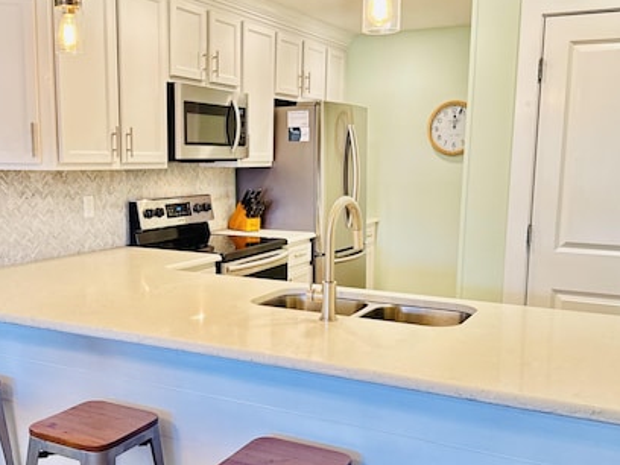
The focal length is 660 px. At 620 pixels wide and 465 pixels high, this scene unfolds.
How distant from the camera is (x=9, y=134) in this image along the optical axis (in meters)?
2.64

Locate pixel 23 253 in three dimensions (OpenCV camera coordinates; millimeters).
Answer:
(-1330, 95, 2980)

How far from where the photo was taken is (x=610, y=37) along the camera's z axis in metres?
2.95

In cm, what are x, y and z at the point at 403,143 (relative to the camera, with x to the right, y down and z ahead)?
(74, -71, 541)

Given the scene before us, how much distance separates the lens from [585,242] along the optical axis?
3.06 metres

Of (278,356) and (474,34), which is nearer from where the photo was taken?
(278,356)

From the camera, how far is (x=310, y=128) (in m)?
4.34

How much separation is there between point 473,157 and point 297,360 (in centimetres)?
189

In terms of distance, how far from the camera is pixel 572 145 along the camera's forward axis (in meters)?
3.04

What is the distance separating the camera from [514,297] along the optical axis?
3163mm

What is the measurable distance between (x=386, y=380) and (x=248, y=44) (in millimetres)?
3038

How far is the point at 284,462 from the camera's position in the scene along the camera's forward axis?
1.68 m

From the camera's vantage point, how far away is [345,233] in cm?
462

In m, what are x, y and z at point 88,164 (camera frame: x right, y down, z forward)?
(-1.00, -0.31, 2.93)

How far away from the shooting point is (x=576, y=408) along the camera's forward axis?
140cm

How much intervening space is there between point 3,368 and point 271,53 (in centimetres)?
274

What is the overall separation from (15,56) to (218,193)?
1.95 metres

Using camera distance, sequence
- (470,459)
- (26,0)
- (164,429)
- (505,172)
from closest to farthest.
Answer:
(470,459), (164,429), (26,0), (505,172)

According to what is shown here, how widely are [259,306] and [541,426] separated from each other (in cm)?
96

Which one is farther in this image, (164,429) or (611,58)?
(611,58)

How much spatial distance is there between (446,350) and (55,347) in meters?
1.37

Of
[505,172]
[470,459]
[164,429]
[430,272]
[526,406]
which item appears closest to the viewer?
[526,406]

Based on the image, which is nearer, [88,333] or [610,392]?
[610,392]
